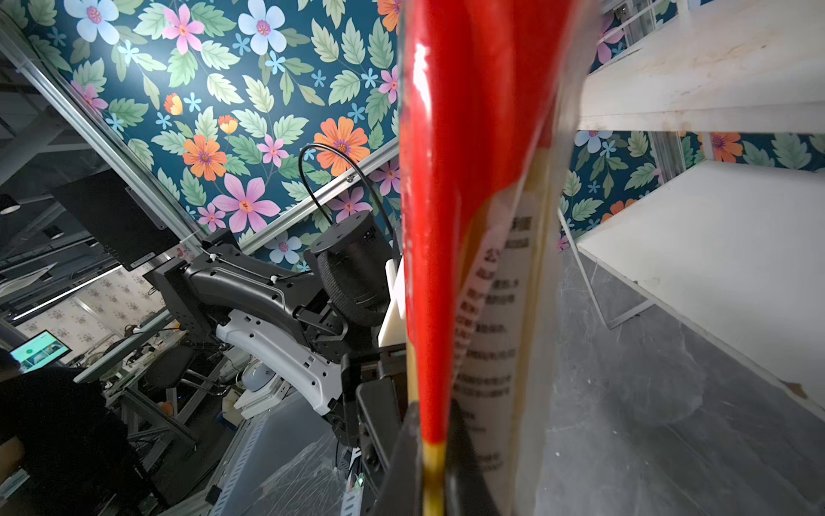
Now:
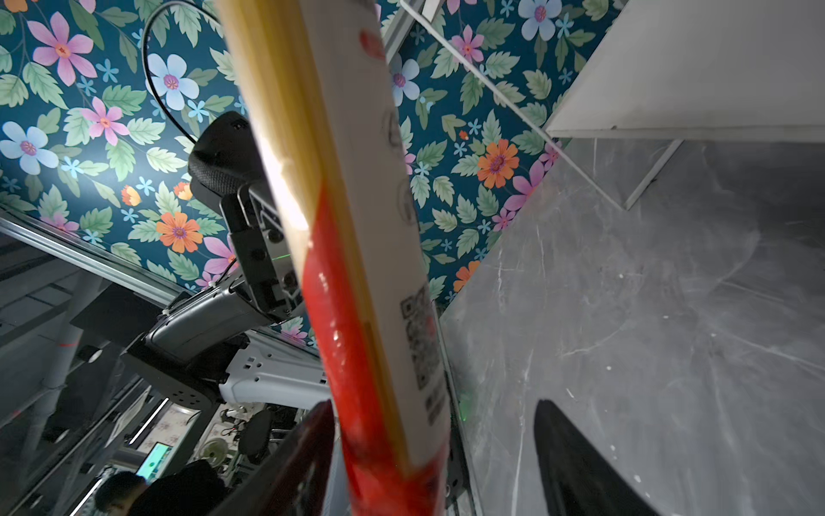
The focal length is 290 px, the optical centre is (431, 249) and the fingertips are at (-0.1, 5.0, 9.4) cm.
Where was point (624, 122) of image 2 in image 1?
[645, 283]
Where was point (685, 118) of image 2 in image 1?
[688, 308]
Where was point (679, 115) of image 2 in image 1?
[684, 302]
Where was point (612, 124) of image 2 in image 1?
[635, 279]
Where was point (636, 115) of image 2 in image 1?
[655, 283]
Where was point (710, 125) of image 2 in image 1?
[701, 325]
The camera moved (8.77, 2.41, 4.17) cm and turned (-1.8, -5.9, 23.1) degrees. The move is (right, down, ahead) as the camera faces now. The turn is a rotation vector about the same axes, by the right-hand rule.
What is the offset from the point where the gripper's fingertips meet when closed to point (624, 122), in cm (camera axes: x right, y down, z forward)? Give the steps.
Match in image 1: (645, 283)
Lens distortion: small
Without the rotation = (645, 283) rotated by (1.8, 5.9, -23.1) degrees = (689, 176)
Parallax in x = 689 - 624 = 65 px
Pixels from centre = 689 - 431 = 258 px
Depth = (focal length * move right - pixels from centre * move ahead) / parallax = (290 * 8.77 - 258 * 4.17) / 65 = (2543.3 - 1075.86) / 65 = 1467.44 / 65 = 22.6 cm
Right of the camera ~ 15.1 cm
Down from the camera ~ -9.2 cm
Offset = (right, down, depth) - fingertips = (15.1, -9.2, 22.6) - (-0.1, 5.0, 9.4) = (15.2, -14.2, 13.2) cm
If I closed now, would that point be between the fingertips? no
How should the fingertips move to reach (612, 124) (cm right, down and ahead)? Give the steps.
Match in image 1: (635, 279)
Lens distortion: small
Without the rotation = (635, 279) rotated by (1.8, 5.9, -23.1) degrees = (676, 176)
Parallax in x = 676 - 612 = 64 px
Pixels from centre = 676 - 431 = 245 px
Depth = (focal length * move right - pixels from centre * move ahead) / parallax = (290 * 8.77 - 245 * 4.17) / 64 = (2543.3 - 1021.65) / 64 = 1521.65 / 64 = 23.8 cm
Right of the camera ~ 14.9 cm
Down from the camera ~ -9.6 cm
Offset = (right, down, depth) - fingertips = (14.9, -9.6, 23.8) - (-0.1, 5.0, 9.4) = (15.0, -14.6, 14.4) cm
If I closed now, would that point be between the fingertips? no
